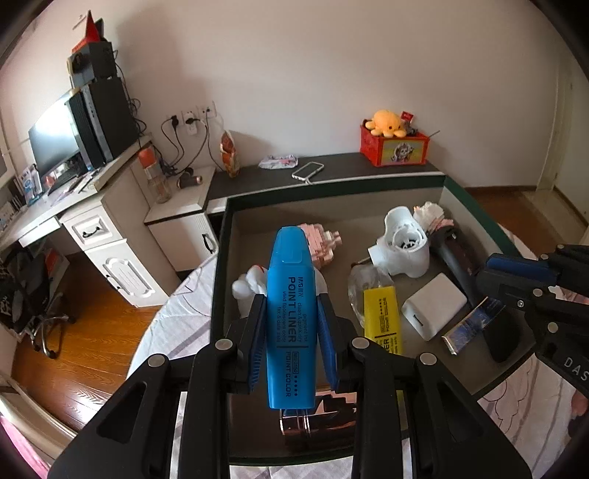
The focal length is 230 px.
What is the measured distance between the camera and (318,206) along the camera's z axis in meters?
0.248

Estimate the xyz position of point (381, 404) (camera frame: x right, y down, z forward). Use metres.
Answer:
(0.026, 0.045, 0.048)

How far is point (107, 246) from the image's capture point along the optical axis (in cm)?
70.3

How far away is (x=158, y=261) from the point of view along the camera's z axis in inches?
36.99

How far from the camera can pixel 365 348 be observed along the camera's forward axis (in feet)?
0.241

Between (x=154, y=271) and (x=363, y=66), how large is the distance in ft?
4.610

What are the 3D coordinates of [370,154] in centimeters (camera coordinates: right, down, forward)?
(41.7, -44.8, 104.3)

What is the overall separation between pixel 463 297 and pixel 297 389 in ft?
0.523

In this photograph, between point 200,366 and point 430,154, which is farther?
point 430,154

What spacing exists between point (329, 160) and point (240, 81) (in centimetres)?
59.6

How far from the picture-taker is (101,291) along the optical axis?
1112mm

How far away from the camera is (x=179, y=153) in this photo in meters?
1.016

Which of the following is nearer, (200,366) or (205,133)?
(200,366)

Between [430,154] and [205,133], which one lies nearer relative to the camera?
[205,133]

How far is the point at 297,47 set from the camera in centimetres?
75.4

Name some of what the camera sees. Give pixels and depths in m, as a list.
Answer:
- blue highlighter (291, 265): 0.120 m
- rose-gold cylinder (316, 416): 0.094 m
- white charger (434, 306): 0.151 m
- stick (471, 324): 0.132 m
- dark green box (222, 258): 0.174 m

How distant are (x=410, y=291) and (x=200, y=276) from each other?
21.3 cm

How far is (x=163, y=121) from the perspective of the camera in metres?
0.895
